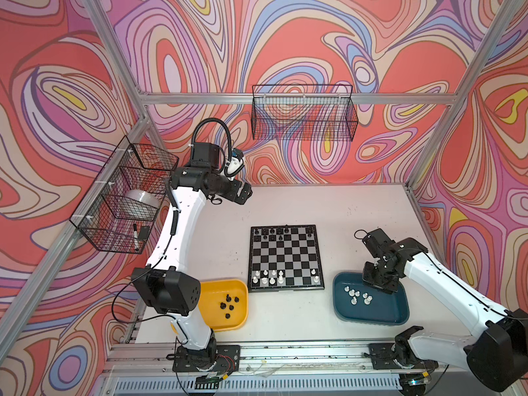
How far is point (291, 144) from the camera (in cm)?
111.4
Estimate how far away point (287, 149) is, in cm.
112.5
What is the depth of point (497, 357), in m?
0.40
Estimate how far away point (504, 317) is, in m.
0.42
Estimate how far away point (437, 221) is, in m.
1.07
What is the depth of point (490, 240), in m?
0.79
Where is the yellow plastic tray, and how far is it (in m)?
(223, 306), 0.842 m
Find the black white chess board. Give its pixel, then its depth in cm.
(282, 258), 95.6 cm
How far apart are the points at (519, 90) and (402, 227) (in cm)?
59.2
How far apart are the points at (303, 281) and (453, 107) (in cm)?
88.6
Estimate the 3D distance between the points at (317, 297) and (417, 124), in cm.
83.0
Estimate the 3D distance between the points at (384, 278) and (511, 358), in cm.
29.6
